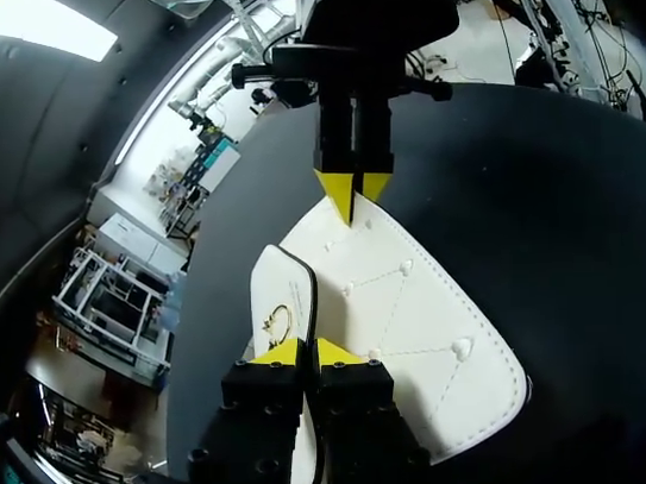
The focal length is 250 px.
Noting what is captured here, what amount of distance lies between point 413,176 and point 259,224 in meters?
0.312

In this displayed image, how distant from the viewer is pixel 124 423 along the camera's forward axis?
7.464 ft

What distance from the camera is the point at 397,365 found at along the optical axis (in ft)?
0.334

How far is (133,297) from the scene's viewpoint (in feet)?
10.784

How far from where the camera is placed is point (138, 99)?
382.7cm

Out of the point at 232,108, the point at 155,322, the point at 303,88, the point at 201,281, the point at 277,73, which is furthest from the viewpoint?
the point at 232,108

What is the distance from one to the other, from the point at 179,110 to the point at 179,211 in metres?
4.339

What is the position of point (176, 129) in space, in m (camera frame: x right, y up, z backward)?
(-3.224, 2.587, -4.552)

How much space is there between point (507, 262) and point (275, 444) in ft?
0.493

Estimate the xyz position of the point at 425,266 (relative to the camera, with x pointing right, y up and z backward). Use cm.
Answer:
(4.8, -1.1, -11.2)

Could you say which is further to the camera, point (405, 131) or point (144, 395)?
point (144, 395)

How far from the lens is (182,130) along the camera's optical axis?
4595 millimetres

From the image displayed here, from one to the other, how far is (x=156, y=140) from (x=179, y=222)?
6.784ft

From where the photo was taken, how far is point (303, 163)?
47.3 cm

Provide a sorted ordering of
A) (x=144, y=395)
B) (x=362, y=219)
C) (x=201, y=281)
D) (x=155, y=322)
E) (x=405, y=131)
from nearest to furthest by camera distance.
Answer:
(x=362, y=219) < (x=405, y=131) < (x=201, y=281) < (x=144, y=395) < (x=155, y=322)

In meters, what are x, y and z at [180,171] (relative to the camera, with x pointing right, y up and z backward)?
(-3.237, 1.648, -4.957)

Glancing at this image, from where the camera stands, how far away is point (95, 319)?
2.269 meters

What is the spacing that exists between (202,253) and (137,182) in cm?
593.6

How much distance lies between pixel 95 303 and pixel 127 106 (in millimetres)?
4340

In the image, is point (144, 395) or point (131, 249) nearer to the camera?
point (144, 395)

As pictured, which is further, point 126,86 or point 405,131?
point 126,86

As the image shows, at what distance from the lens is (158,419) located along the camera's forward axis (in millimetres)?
2183

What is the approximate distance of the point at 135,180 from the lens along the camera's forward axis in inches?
185.54
